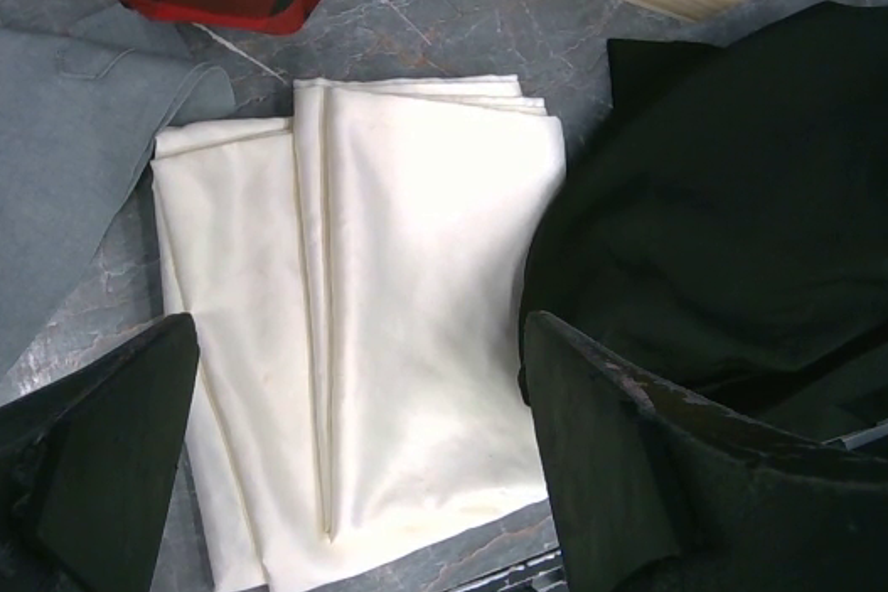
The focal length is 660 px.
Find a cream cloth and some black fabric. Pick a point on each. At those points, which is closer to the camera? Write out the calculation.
Cream cloth: pixel (344, 248), depth ≈ 32.9 cm
Black fabric: pixel (718, 238), depth ≈ 37.0 cm
Depths: 32.9 < 37.0
Answer: cream cloth
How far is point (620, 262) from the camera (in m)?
0.354
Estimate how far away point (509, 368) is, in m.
0.367
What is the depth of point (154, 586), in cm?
31.4
